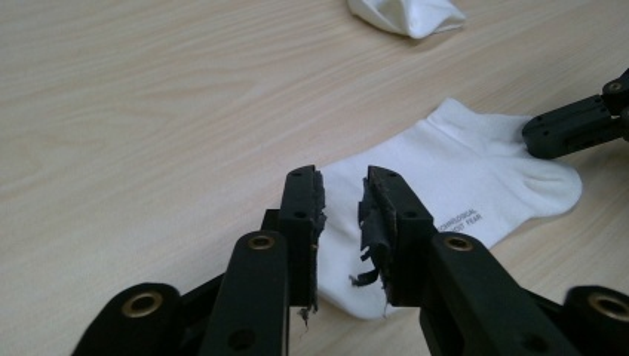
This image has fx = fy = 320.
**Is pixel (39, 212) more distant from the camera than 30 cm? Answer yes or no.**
No.

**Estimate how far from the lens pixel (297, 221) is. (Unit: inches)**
2.9 in.

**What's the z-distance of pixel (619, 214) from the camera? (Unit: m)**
0.188 m.

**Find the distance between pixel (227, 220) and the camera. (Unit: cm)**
15.8 cm.

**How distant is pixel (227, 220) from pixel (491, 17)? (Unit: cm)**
30.5 cm.

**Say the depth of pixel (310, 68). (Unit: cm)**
22.7 cm.

